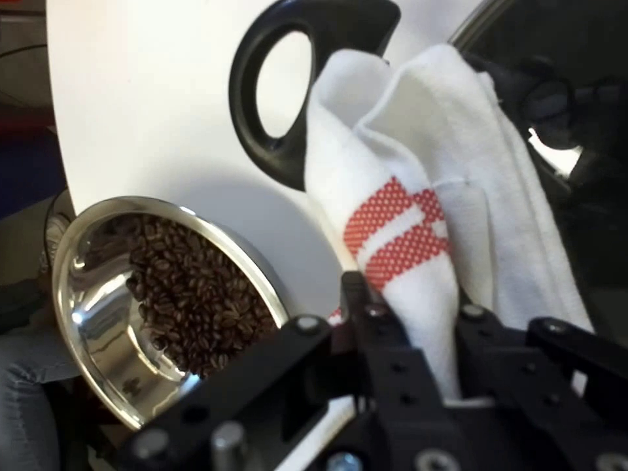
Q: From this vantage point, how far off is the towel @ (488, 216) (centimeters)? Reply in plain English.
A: Looking through the camera, the towel @ (488, 216) is about 15.3 centimeters away.
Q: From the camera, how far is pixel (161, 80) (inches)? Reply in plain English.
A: Looking through the camera, pixel (161, 80) is about 13.4 inches away.
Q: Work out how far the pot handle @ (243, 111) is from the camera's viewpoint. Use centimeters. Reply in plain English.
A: The estimated depth of the pot handle @ (243, 111) from the camera is 19.9 centimeters.
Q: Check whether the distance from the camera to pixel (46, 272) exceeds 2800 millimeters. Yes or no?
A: no
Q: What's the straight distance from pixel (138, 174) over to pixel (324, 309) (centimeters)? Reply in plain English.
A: Between pixel (138, 174) and pixel (324, 309), the distance is 18.3 centimeters.
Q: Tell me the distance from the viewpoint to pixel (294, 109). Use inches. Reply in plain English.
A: Pixel (294, 109) lies at roughly 12.3 inches from the camera.
